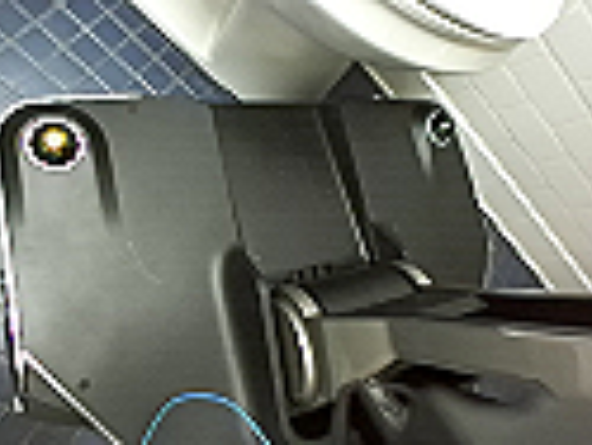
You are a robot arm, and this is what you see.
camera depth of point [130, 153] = 44.8cm
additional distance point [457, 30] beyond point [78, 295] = 7.8cm
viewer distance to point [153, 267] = 43.2cm
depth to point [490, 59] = 53.9cm
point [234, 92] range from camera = 82.0cm
